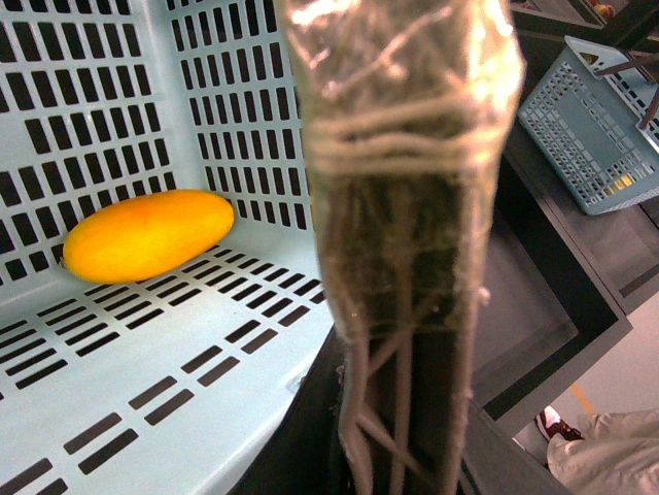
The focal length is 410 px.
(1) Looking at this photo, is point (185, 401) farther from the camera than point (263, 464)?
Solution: yes
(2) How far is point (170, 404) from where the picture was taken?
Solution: 194 mm
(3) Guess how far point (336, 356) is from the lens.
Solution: 79 mm
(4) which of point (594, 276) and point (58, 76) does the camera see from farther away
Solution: point (594, 276)
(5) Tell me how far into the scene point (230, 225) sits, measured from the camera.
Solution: 333 mm
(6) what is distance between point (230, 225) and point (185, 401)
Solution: 167 mm
